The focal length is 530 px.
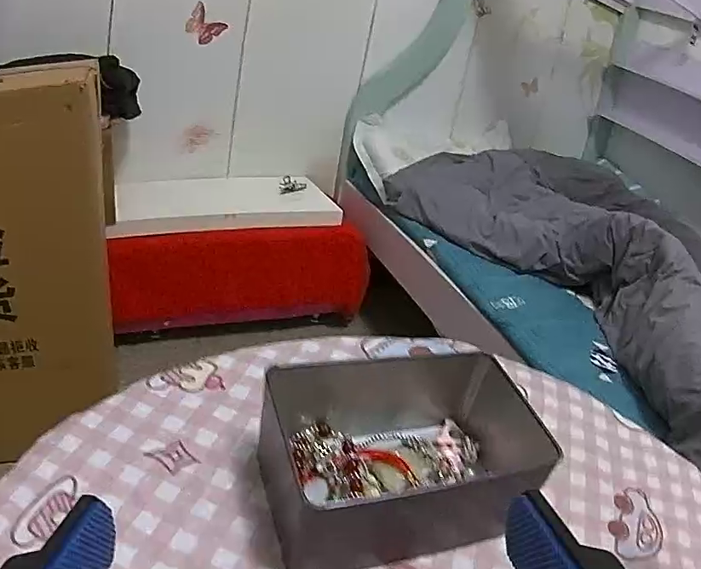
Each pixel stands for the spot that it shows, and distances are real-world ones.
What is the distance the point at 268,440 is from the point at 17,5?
1468mm

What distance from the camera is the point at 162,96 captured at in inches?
56.00

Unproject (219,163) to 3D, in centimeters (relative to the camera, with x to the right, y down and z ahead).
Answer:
(-40.6, -38.8, 160.2)

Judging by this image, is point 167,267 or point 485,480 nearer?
point 485,480

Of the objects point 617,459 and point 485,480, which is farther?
point 617,459

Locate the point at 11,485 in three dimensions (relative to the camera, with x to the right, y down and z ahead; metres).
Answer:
(-0.194, 0.110, 0.239)

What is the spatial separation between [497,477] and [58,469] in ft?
0.798

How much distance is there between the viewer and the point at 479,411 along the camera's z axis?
1.080 feet

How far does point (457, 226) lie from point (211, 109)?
0.804 metres

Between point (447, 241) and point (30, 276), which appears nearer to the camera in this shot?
point (30, 276)

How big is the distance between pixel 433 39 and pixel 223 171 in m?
0.830

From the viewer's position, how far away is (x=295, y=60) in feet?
5.007

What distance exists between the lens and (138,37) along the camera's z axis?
1.300 metres

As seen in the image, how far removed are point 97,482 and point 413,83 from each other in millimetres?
1681

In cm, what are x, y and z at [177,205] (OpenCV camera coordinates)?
(-46.9, -22.5, 138.5)

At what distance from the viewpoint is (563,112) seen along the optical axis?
6.549ft

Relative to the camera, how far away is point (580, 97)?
78.18 inches

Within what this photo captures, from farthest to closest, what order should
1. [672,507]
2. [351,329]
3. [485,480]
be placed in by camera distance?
[351,329] > [672,507] > [485,480]

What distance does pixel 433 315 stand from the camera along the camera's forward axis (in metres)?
1.317

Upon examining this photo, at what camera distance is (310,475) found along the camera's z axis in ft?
0.946

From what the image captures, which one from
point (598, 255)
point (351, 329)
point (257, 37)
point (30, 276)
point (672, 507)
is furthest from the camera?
point (351, 329)

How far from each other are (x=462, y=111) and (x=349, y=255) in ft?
2.462

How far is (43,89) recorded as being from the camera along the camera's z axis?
0.679 meters
